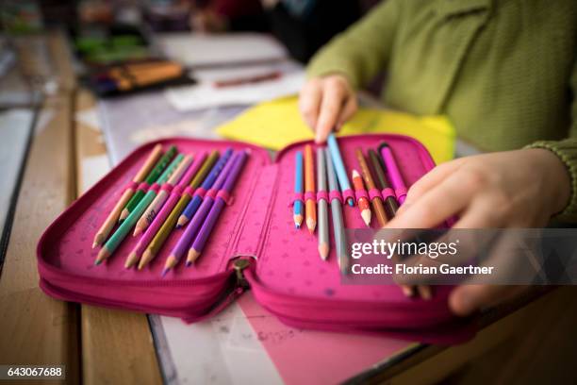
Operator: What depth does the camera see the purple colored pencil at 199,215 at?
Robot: Around 29.2 centimetres
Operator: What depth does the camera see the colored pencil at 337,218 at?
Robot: Around 27.7 centimetres
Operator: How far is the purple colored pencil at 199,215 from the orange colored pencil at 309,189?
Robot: Around 8.8 centimetres
